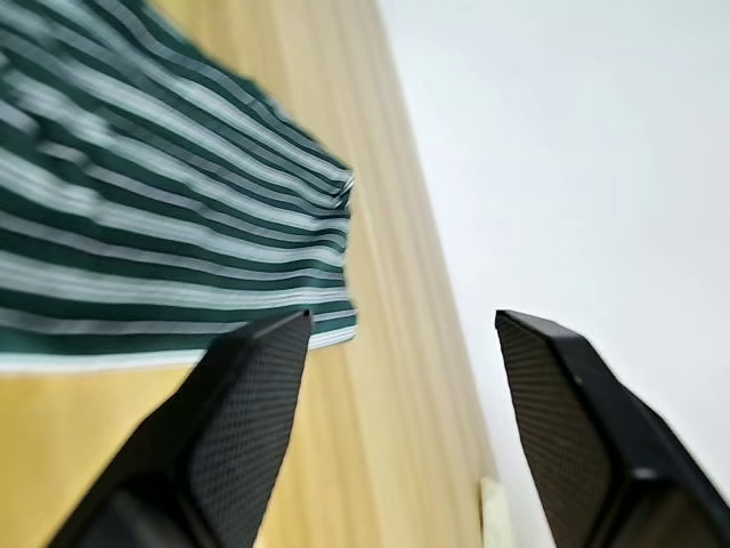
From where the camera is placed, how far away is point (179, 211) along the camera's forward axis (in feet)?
0.662

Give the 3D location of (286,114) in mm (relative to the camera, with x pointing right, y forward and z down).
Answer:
(-74, 319, -162)

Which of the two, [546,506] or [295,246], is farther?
[295,246]

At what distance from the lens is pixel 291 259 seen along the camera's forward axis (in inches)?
11.00

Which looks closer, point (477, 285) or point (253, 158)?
point (253, 158)

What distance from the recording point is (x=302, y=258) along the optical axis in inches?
11.44

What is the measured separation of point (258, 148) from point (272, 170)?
1.9cm

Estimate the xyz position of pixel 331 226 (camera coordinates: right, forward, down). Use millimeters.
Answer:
(-34, 334, -63)

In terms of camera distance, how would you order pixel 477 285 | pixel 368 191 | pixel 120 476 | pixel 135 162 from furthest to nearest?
pixel 477 285 → pixel 368 191 → pixel 135 162 → pixel 120 476

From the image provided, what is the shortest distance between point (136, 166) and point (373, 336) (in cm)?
24.8

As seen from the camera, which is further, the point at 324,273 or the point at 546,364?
the point at 324,273

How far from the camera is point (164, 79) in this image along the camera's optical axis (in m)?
0.215

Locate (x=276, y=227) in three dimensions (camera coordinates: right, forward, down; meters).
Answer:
(-0.072, 0.274, -0.050)

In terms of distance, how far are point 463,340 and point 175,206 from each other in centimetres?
57.7

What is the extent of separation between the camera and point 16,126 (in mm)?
150

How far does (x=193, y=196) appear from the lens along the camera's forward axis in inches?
8.43

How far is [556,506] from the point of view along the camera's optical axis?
0.220 feet

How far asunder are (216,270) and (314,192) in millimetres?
141

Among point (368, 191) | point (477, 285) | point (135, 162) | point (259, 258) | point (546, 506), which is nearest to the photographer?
point (546, 506)

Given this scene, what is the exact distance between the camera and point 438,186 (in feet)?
2.294

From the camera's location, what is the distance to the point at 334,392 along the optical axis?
0.933 ft

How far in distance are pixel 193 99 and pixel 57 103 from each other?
0.083m

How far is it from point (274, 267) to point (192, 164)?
85mm
